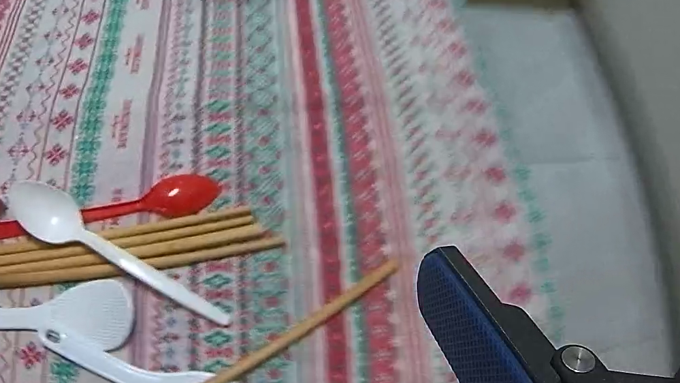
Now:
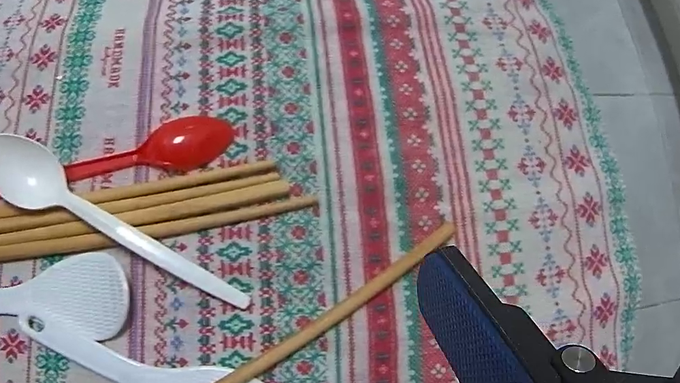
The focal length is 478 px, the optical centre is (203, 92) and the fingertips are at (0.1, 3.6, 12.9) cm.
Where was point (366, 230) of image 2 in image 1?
[324, 265]
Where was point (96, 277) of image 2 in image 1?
[105, 299]
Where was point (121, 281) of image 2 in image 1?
[126, 302]
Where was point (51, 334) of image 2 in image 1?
[65, 345]
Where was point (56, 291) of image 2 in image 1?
[71, 310]
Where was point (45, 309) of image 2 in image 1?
[61, 325]
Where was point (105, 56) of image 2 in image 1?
[114, 123]
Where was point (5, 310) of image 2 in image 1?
[26, 326]
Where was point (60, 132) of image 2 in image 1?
[76, 182]
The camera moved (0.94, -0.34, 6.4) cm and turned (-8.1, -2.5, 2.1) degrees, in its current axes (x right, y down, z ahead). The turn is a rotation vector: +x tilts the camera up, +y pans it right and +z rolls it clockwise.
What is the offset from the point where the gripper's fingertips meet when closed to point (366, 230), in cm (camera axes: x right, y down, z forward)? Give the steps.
Same point in image 1: (324, 265)
Lens distortion: too large to triangulate
Estimated depth ≈ 21.8 cm
Right of the camera ≈ 8.0 cm
Down from the camera ≈ 6.8 cm
Offset = (right, down, depth) - fingertips = (8.0, 6.8, 21.8) - (0.1, 3.6, 12.9) = (7.9, 3.2, 8.9) cm
Would closing now pinch that exact spot? no
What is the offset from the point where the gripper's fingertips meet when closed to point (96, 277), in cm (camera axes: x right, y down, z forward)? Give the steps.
Same point in image 1: (105, 299)
Lens distortion: too large to triangulate
Estimated depth ≈ 21.6 cm
Right of the camera ≈ -5.2 cm
Down from the camera ≈ 9.0 cm
Offset = (right, down, depth) - fingertips = (-5.2, 9.0, 21.6) - (0.1, 3.6, 12.9) = (-5.3, 5.4, 8.7) cm
Would closing now pinch that exact spot? no
